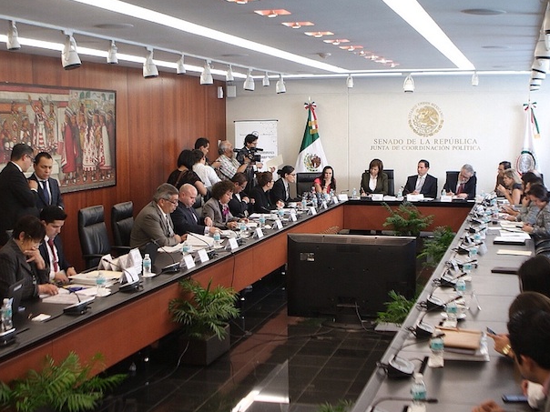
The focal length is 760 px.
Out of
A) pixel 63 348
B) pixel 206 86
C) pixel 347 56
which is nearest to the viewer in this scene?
pixel 63 348

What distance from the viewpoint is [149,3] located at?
5.36 metres

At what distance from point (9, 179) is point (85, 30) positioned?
1.52m

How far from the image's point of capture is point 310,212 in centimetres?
971

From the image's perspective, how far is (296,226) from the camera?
8.71 metres

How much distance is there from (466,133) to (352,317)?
7.31m

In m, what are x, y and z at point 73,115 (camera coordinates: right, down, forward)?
(-2.44, -1.09, 9.17)

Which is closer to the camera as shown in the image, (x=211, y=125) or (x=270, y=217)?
(x=270, y=217)

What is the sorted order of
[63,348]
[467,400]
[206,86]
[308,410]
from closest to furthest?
[467,400] → [63,348] → [308,410] → [206,86]

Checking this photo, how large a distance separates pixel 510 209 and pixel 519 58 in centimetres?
223

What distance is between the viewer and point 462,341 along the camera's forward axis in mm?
3362

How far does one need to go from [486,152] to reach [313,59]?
4524 mm

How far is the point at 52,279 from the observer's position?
5147mm

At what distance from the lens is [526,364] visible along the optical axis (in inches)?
91.7

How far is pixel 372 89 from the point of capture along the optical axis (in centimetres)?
1385

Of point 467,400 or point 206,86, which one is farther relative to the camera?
point 206,86

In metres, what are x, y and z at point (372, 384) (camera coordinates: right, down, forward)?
(0.39, 0.71, 3.01)

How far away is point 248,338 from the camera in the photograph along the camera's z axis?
6.38 metres

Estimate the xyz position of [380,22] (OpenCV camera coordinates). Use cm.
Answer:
(89, -155, 641)

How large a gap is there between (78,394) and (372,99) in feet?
36.0

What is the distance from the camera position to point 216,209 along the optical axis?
809cm

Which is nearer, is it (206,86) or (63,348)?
(63,348)

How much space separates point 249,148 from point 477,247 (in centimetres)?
575
